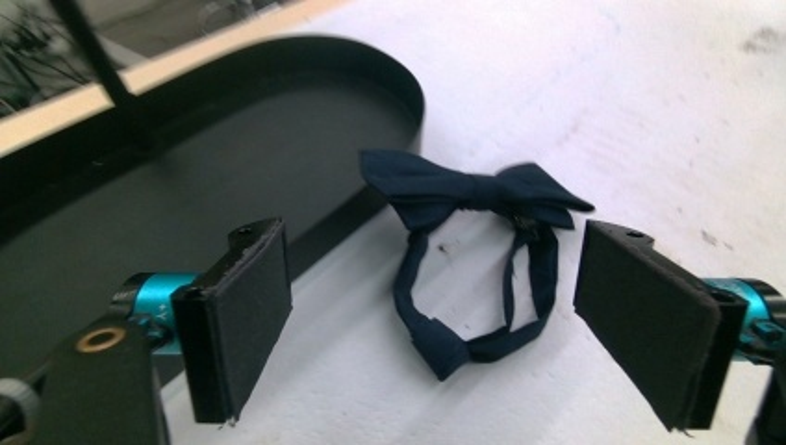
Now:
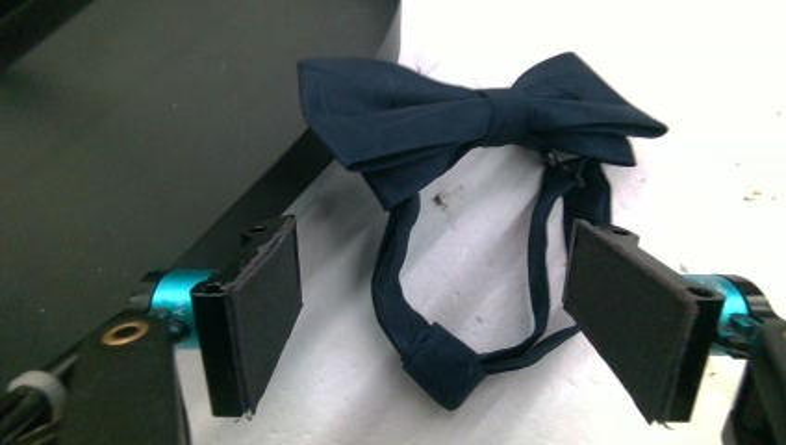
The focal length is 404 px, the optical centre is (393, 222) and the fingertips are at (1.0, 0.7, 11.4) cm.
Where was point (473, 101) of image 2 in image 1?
[464, 177]
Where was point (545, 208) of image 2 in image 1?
[515, 255]
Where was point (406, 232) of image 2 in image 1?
[418, 259]
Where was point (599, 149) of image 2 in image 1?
[548, 216]
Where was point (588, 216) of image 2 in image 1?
[543, 264]
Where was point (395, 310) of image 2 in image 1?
[409, 309]
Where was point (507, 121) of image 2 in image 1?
[485, 191]
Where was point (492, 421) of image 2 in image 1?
[474, 398]
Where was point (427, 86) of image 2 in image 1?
[436, 168]
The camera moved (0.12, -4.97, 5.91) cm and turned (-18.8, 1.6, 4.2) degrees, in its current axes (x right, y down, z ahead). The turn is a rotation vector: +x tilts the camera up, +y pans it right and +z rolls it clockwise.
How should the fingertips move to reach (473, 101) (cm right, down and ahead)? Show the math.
Match in image 1: (464, 177)
Lens distortion: small
With the camera's turn undone = (464, 177) rotated by (18.8, -1.6, -4.2) degrees = (450, 28)
Parallax in y = 28 - 101 = -73 px
Pixels from centre = 28 - 222 = -194 px
Depth = (focal length * move down - pixels from centre * move ahead) / parallax = (404 * (-4.97) - (-194) * 5.91) / (-73) = (-2007.88 - (-1146.54)) / (-73) = -861.34 / (-73) = 11.8 cm
Right of the camera = (x - centre x) * depth / focal length = (473 - 393) * 11.8 / 404 = 2.3 cm
Down from the camera = (y - centre y) * depth / focal length = (101 - 222) * 11.8 / 404 = -3.5 cm
From the fingertips = (right, down, depth) - fingertips = (2.3, -3.5, 11.8) - (1.0, 0.7, 11.4) = (1.3, -4.2, 0.4) cm
Between the fingers? no
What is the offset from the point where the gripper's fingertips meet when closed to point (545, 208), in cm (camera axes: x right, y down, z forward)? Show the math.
Match in image 1: (515, 255)
Lens distortion: small
With the camera's turn undone = (515, 255) rotated by (18.8, -1.6, -4.2) degrees = (503, 112)
Parallax in y = 112 - 208 = -96 px
Pixels from centre = 112 - 222 = -110 px
Depth = (focal length * move down - pixels from centre * move ahead) / parallax = (404 * (-4.97) - (-110) * 5.91) / (-96) = (-2007.88 - (-650.1)) / (-96) = -1357.78 / (-96) = 14.1 cm
Right of the camera = (x - centre x) * depth / focal length = (545 - 393) * 14.1 / 404 = 5.3 cm
Down from the camera = (y - centre y) * depth / focal length = (208 - 222) * 14.1 / 404 = -0.5 cm
From the fingertips = (right, down, depth) - fingertips = (5.3, -0.5, 14.1) - (1.0, 0.7, 11.4) = (4.3, -1.2, 2.7) cm
Between the fingers? no
